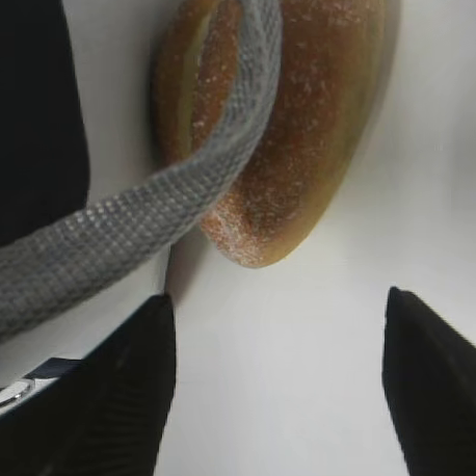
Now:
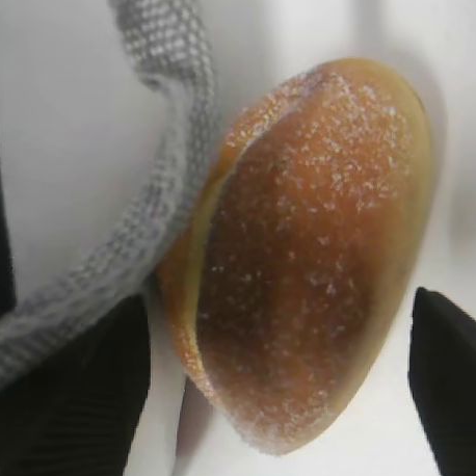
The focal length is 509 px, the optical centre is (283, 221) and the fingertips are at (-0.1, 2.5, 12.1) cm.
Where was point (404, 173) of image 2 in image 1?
[365, 6]
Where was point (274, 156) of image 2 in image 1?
out of view
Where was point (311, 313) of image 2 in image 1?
[291, 107]
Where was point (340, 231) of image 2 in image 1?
[314, 39]
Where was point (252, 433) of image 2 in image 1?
[238, 230]
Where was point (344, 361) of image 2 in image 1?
[317, 156]
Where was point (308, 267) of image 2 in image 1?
[289, 66]
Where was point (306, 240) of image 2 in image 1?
[287, 44]
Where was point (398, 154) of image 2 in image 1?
out of view
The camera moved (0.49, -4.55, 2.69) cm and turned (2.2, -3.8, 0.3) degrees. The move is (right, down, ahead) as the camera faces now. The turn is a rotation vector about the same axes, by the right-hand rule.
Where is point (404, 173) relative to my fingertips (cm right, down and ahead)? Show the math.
Same point in image 1: (365, 6)
Lens distortion: small
Without the rotation = (365, 6) rotated by (-2.2, 3.8, -0.3) degrees = (397, 26)
Parallax in y = 26 − 173 = -147 px
Pixels from centre = 26 − 221 = -195 px
Depth = (focal length × move down − pixels from centre × move ahead) / parallax = (509 × (-4.55) − (-195) × 2.69) / (-147) = (-2315.95 − (-524.55)) / (-147) = -1791.4 / (-147) = 12.2 cm
Right of the camera = (x − centre x) × depth / focal length = (404 − 283) × 12.2 / 509 = 2.9 cm
Down from the camera = (y − centre y) × depth / focal length = (173 − 221) × 12.2 / 509 = -1.2 cm
Offset = (right, down, depth) − fingertips = (2.9, -1.2, 12.2) − (-0.1, 2.5, 12.1) = (3.0, -3.7, 0.1) cm
Between the fingers? no
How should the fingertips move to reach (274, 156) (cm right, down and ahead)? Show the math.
Same point in image 1: out of view, so can't triangulate
Depth by eye ≈ 11.7 cm
Right of the camera = (x − centre x) × depth / focal length = (274 − 283) × 11.7 / 509 = -0.2 cm
Down from the camera = (y − centre y) × depth / focal length = (156 − 221) × 11.7 / 509 = -1.5 cm
Offset = (right, down, depth) − fingertips = (-0.2, -1.5, 11.7) − (-0.1, 2.5, 12.1) = (-0.1, -4.0, -0.4) cm
Between the fingers? no
